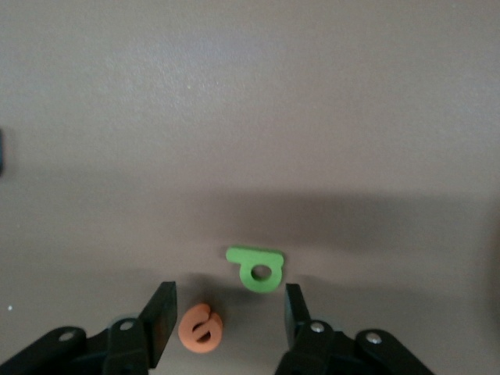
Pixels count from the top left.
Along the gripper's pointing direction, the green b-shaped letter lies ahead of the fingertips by eight millimetres.
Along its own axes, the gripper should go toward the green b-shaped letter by nine millimetres right and twenty-one millimetres up.
